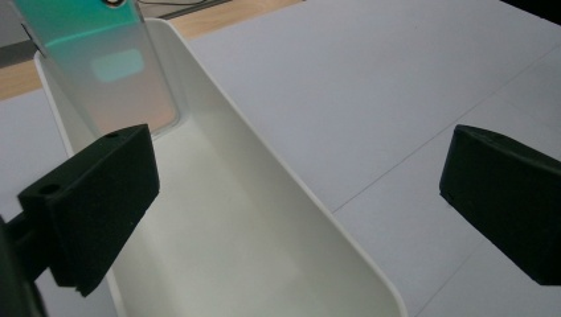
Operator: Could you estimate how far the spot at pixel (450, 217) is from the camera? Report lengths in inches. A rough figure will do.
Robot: Approx. 10 inches
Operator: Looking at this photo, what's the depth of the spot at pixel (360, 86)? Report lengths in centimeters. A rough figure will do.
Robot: Approx. 34 centimeters
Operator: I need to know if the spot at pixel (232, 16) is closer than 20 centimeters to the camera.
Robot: Nope
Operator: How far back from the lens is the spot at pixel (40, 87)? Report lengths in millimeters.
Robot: Approx. 346 millimeters
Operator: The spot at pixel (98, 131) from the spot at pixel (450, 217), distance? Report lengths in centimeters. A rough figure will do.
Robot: Approx. 31 centimeters
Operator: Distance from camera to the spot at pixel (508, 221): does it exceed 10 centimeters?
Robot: Nope
